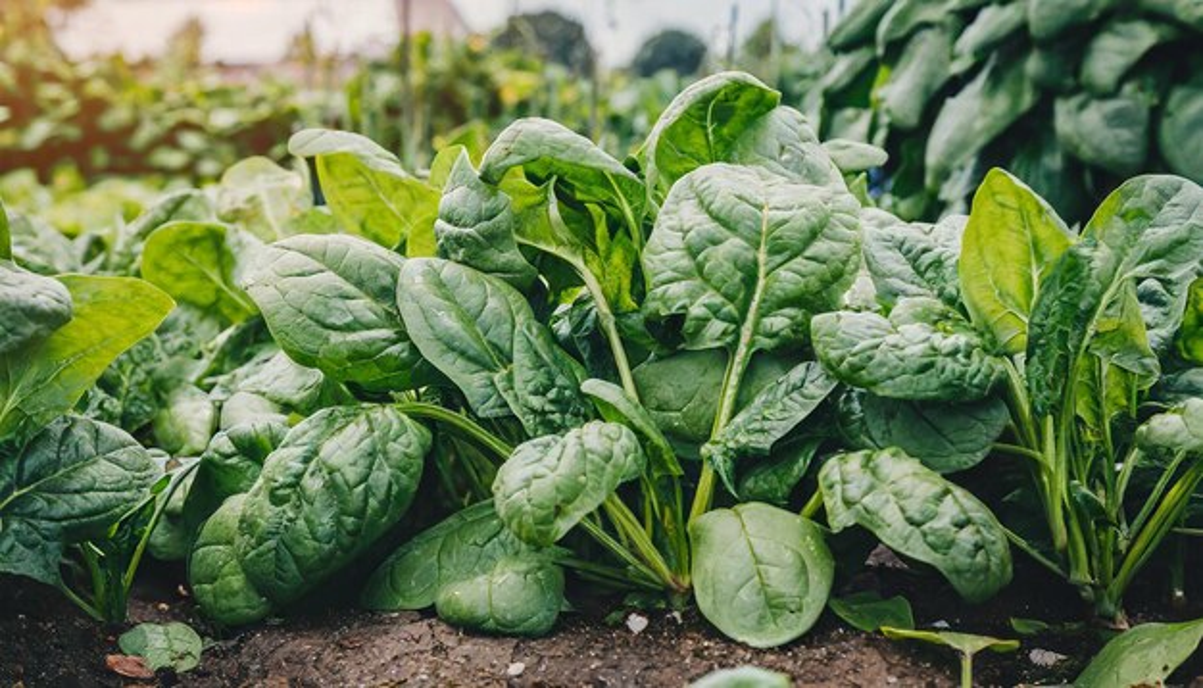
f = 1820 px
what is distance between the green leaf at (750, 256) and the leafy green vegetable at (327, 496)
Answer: 20.5 cm
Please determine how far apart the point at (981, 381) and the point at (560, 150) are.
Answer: 19.8 cm
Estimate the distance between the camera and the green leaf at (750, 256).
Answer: 77.0 cm
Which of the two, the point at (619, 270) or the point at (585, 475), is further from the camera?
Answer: The point at (619, 270)
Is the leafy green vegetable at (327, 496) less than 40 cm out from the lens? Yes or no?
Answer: No
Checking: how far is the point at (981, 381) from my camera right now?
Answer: 72.7 cm
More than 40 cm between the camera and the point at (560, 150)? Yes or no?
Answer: Yes
